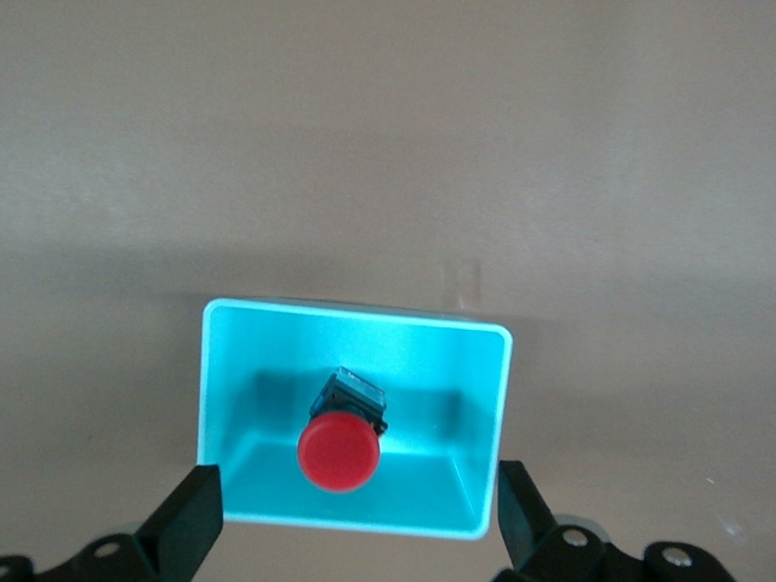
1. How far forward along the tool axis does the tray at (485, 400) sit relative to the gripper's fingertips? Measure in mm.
79
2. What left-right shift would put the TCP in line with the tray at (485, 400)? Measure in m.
right by 0.059
